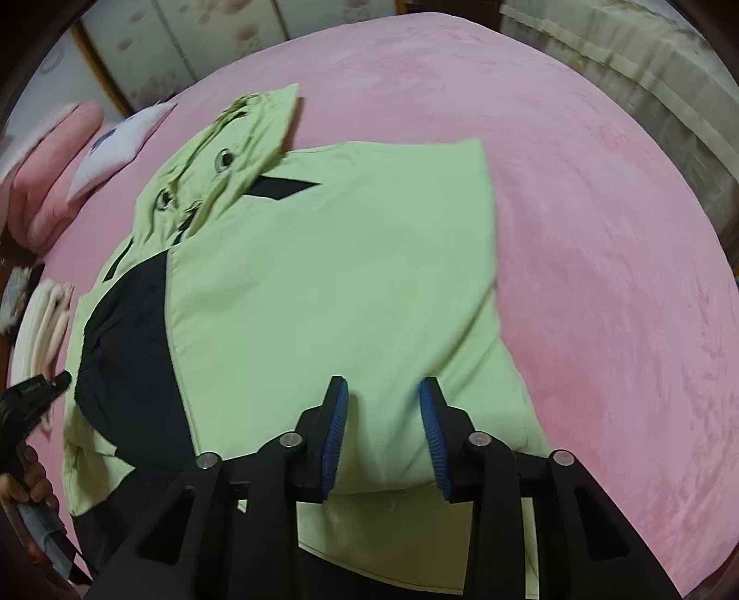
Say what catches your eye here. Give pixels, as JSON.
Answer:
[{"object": "cream curtain", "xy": [647, 74]}, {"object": "pink cover", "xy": [600, 221]}]

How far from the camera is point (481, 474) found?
64mm

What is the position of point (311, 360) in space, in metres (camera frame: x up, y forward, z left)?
(-0.030, 0.158, 0.036)

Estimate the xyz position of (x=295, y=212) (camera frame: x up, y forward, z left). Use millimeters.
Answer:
(77, 214, 63)

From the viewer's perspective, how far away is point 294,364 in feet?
0.525

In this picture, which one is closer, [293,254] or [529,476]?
[529,476]

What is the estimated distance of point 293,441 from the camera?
0.077 meters

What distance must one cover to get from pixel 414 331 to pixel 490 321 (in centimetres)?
4.4

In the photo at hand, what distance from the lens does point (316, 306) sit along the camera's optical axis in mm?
174

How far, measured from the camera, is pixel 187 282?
208mm

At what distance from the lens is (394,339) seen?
0.148 m

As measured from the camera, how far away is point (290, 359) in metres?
0.162

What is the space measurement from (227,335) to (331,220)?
11.4 cm

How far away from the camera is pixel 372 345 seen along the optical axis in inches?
5.88

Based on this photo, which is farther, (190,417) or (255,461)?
(190,417)

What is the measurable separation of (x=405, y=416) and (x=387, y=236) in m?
0.113

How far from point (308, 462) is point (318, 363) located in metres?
0.085
